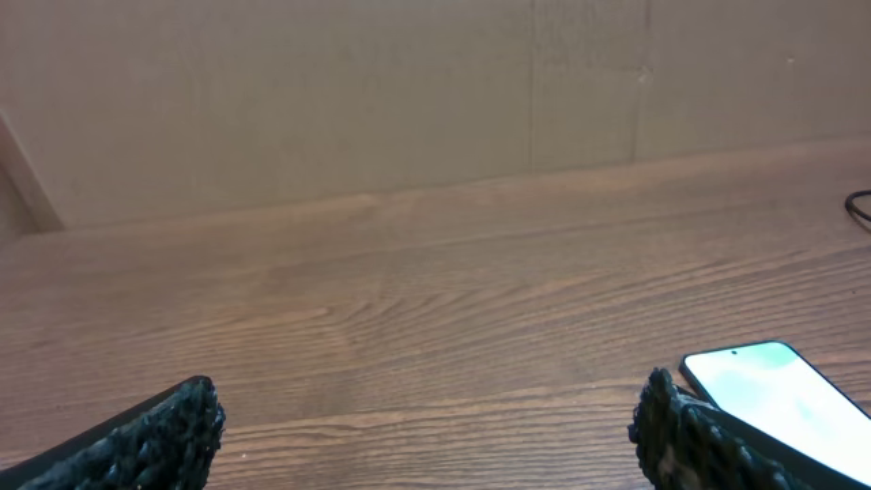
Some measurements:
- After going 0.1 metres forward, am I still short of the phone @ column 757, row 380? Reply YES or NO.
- YES
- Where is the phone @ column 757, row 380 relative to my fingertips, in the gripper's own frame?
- 0.20 metres right / 0.13 metres down / 0.14 metres forward
